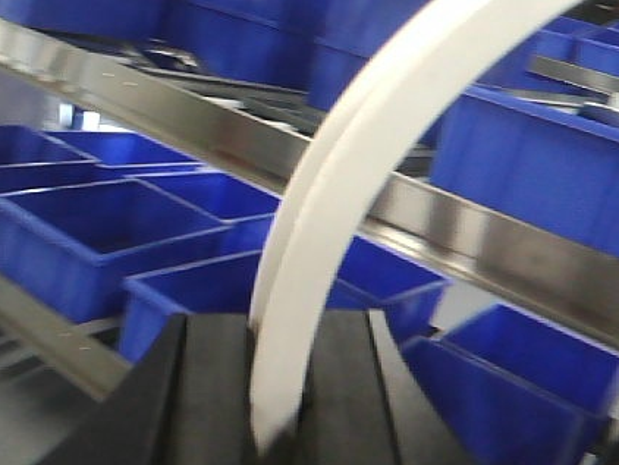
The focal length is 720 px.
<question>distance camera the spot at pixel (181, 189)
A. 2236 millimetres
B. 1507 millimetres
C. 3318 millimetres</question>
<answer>A</answer>
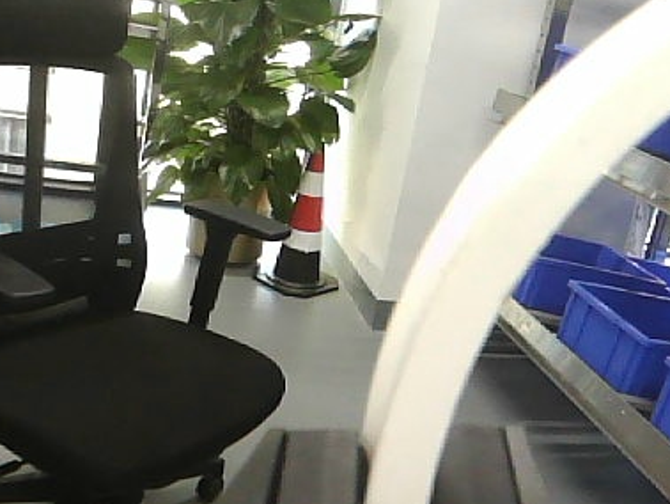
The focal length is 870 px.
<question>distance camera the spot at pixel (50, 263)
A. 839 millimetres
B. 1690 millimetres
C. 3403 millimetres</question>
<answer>B</answer>
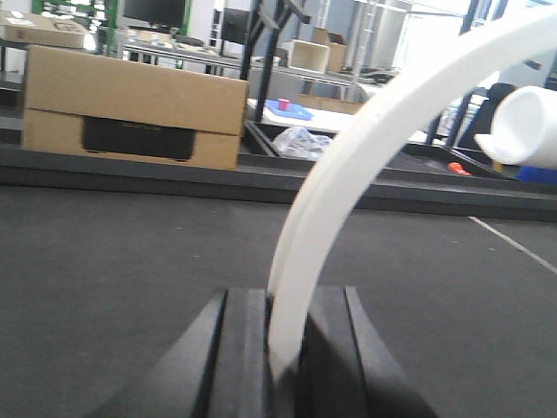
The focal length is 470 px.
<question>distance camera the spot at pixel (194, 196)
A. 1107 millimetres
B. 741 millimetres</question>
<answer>A</answer>
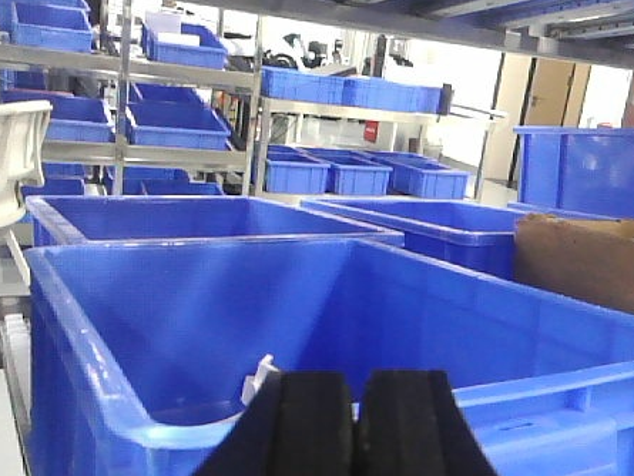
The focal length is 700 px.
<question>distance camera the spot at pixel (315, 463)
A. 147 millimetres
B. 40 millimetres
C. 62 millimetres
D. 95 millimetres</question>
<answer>D</answer>
